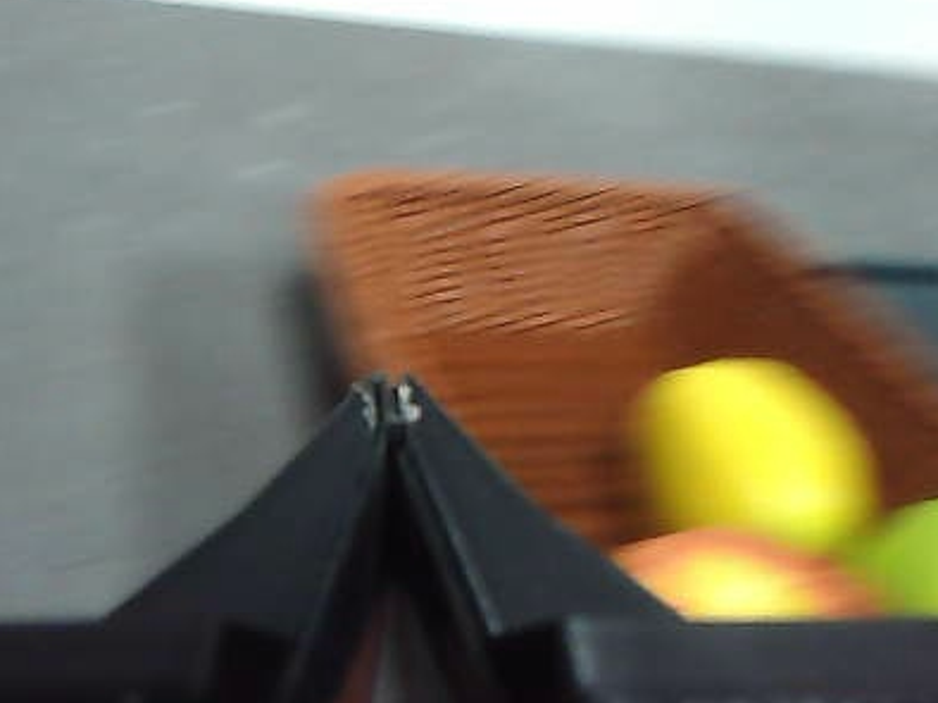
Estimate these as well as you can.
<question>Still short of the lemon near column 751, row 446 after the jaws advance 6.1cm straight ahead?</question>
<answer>Yes</answer>
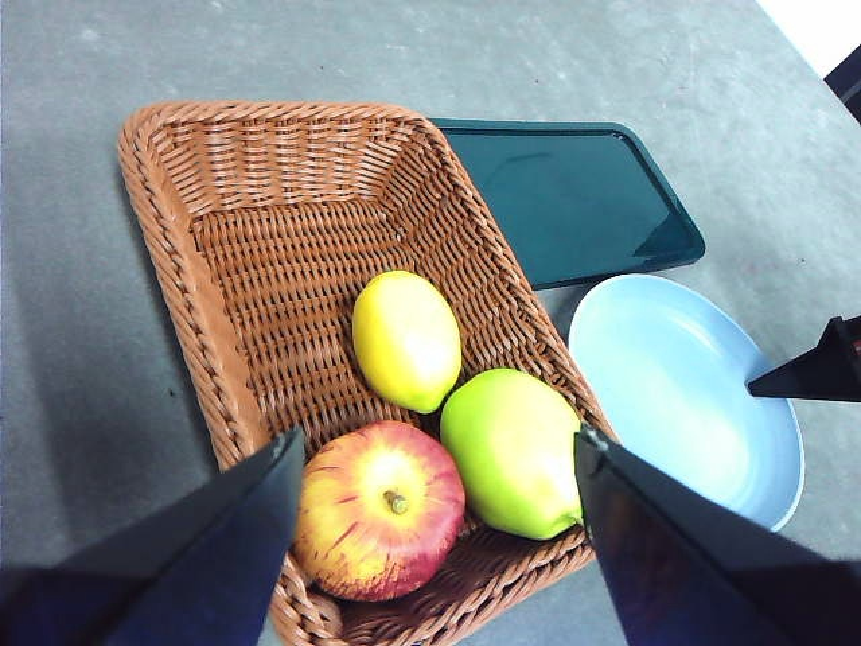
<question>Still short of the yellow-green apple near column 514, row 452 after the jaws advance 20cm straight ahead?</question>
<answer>No</answer>
